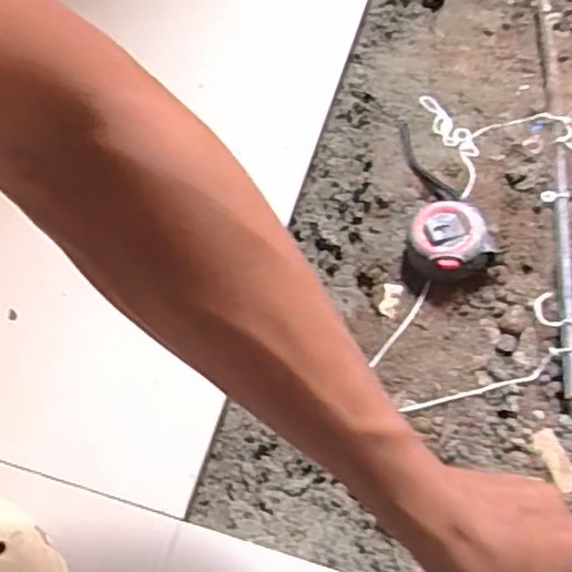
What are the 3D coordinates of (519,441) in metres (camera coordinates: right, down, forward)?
(0.164, 0.110, 0.489)

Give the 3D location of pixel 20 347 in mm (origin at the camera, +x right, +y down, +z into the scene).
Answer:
(-191, 44, 495)

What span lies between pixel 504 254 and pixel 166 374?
0.925 feet

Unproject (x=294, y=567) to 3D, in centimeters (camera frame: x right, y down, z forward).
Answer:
(0.5, 17.2, 42.1)

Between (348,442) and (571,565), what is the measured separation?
0.442 feet

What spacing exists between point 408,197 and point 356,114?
3.75 inches

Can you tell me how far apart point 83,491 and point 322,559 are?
15.7 centimetres

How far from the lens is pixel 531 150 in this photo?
0.61 m

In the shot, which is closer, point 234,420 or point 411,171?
point 234,420

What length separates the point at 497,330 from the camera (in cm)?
53.2

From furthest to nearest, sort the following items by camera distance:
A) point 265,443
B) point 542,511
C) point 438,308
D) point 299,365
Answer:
point 438,308 > point 265,443 > point 542,511 > point 299,365

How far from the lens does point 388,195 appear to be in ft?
1.93

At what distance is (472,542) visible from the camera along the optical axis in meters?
0.30

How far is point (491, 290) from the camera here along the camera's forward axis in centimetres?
54.8

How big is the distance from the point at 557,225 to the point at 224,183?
0.39m

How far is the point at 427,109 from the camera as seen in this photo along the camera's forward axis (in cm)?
63.4

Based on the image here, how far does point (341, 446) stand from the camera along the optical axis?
0.957 feet

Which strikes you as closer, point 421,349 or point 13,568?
point 13,568

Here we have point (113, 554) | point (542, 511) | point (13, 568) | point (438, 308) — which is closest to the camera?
point (542, 511)

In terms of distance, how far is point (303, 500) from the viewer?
46.0cm

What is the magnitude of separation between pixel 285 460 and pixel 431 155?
0.975 feet

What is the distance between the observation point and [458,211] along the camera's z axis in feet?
1.79

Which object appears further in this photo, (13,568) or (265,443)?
(265,443)
